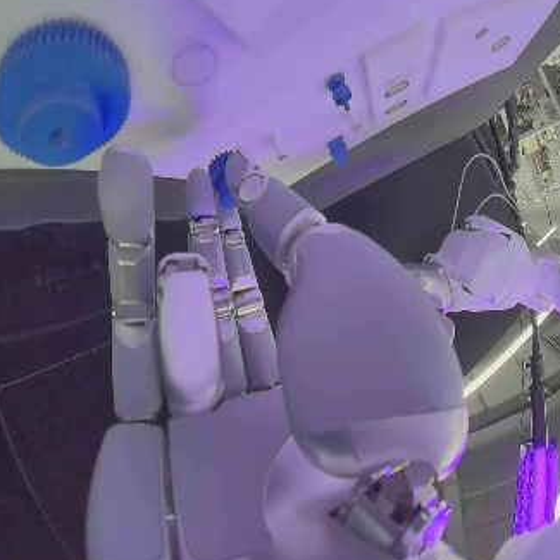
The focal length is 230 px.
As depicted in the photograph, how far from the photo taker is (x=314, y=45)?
0.331ft

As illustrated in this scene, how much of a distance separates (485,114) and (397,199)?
347mm

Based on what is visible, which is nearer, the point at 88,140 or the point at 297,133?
the point at 88,140

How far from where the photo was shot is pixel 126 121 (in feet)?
0.318

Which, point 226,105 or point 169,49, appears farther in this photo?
point 226,105

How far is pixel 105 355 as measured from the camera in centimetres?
55.1

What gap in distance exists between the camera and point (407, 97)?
17.7 centimetres

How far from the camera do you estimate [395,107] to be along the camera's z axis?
0.191 m

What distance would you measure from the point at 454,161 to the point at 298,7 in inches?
30.08

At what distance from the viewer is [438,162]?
1.921 feet

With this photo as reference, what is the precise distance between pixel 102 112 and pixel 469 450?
359.7 cm

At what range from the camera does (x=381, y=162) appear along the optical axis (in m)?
0.445

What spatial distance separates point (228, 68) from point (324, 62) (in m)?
0.062

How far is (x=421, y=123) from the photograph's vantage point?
281 mm

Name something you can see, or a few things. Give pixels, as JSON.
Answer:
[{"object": "blue gear", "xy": [61, 92]}]

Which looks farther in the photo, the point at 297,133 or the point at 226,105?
the point at 297,133

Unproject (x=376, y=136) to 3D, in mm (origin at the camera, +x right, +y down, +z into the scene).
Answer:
(134, -157, 278)

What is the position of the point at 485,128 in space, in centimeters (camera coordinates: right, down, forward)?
(66.8, -37.8, 50.5)
